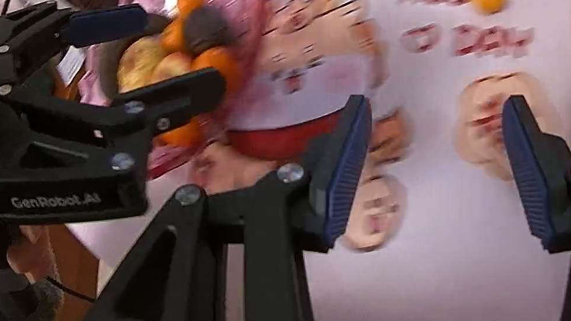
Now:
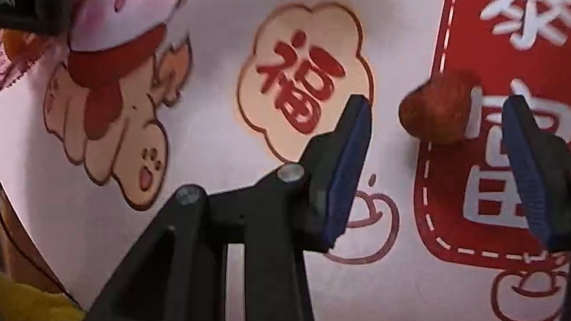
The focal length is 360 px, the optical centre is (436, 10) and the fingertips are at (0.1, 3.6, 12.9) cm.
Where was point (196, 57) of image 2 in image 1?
[413, 122]
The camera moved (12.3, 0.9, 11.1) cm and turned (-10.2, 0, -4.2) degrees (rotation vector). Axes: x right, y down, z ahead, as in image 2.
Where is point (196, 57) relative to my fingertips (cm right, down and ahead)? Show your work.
In image 1: (413, 122)
Lens distortion: too large to triangulate
Depth ≈ 18.7 cm
Right of the camera ≈ -15.0 cm
Down from the camera ≈ 2.9 cm
Offset = (right, down, depth) − fingertips = (-15.0, 2.9, 18.7) − (0.1, 3.6, 12.9) = (-15.1, -0.7, 5.8) cm
Is that point where the fingertips would close? no
